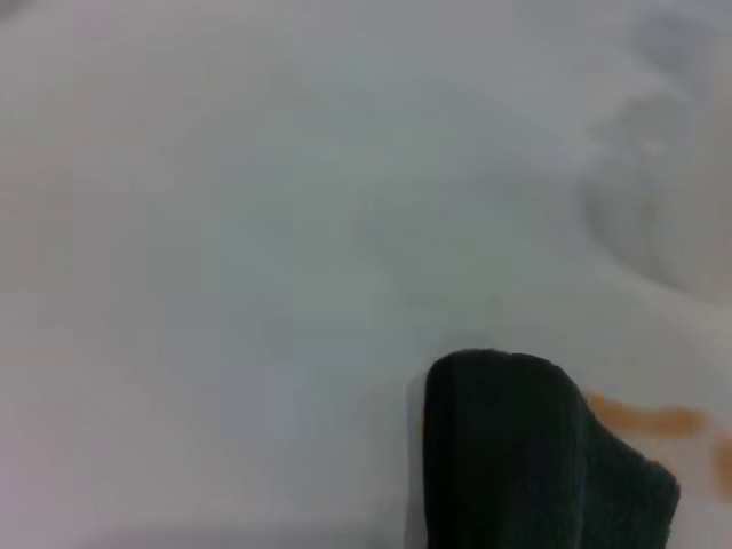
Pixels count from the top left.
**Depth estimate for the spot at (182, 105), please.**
30 centimetres

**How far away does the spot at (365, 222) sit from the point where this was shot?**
28 centimetres

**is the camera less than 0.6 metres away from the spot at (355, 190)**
Yes

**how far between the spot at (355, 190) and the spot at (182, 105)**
8 centimetres

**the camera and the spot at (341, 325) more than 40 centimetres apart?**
No

